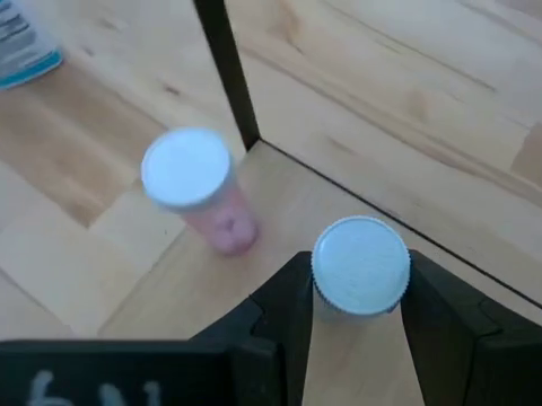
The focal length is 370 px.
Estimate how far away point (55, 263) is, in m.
0.205
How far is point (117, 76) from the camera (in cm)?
25.5
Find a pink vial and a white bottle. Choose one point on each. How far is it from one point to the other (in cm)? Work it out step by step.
Pink vial: at (186, 167), depth ≈ 10.6 cm
White bottle: at (1, 45), depth ≈ 22.6 cm
Gap in the image plane ≈ 18.2 cm
Depth gap = 22.6 - 10.6 = 12.0 cm
Distance = √(gap in the image plane² + depth gap²) = √(18.2² + 12.0²) = 21.8 cm
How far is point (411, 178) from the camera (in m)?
0.222
